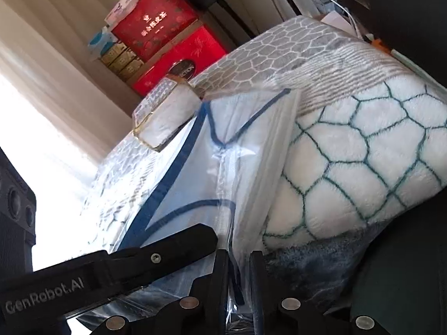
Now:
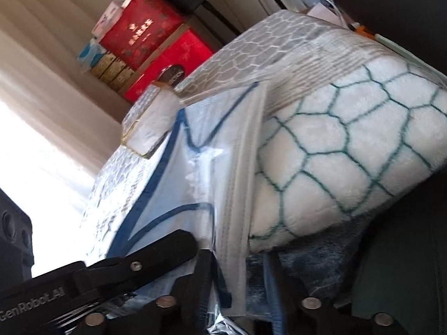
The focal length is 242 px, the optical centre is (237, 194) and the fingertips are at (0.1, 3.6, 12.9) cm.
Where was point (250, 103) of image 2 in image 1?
[282, 107]
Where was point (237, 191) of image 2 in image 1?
[262, 190]
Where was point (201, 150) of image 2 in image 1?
[227, 147]
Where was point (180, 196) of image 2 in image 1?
[200, 190]
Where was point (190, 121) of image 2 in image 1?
[215, 117]
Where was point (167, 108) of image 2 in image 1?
[184, 103]
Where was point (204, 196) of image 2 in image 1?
[226, 193]
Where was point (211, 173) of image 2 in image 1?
[236, 171]
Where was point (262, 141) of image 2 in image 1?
[284, 145]
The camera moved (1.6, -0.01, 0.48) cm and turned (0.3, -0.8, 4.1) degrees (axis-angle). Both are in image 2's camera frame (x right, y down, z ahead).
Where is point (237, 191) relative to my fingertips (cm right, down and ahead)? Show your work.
Match in image 1: (262, 190)
Lens distortion: small
Corrected for the turn = (262, 190) rotated by (-0.3, 0.8, -4.1) degrees = (265, 189)
Shift in x = 265 - 237 = 28 px
Pixels from centre = 265 - 237 = 28 px
Depth = (focal length * move right - pixels from centre * move ahead) / shift = (242 * 1.6 - 28 * 0.48) / 28 = (387.2 - 13.44) / 28 = 373.76 / 28 = 13.3 cm
Right of the camera = (x - centre x) * depth / focal length = (237 - 237) * 13.3 / 242 = 0.0 cm
Down from the camera = (y - centre y) * depth / focal length = (191 - 194) * 13.3 / 242 = -0.2 cm
From the fingertips = (right, down, depth) - fingertips = (0.0, -0.2, 13.3) - (0.1, 3.6, 12.9) = (-0.1, -3.8, 0.4) cm
Between the fingers? no
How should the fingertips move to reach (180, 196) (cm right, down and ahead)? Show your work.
Match in image 1: (200, 190)
Lens distortion: small
Corrected for the turn = (200, 190) rotated by (-0.3, 0.8, -4.1) degrees = (203, 194)
Shift in x = 203 - 180 = 23 px
Pixels from centre = 203 - 237 = -34 px
Depth = (focal length * move right - pixels from centre * move ahead) / shift = (242 * 1.6 - (-34) * 0.48) / 23 = (387.2 - (-16.32)) / 23 = 403.52 / 23 = 17.5 cm
Right of the camera = (x - centre x) * depth / focal length = (180 - 237) * 17.5 / 242 = -4.1 cm
Down from the camera = (y - centre y) * depth / focal length = (196 - 194) * 17.5 / 242 = 0.1 cm
From the fingertips = (right, down, depth) - fingertips = (-4.1, 0.1, 17.5) - (0.1, 3.6, 12.9) = (-4.2, -3.5, 4.6) cm
Between the fingers? no
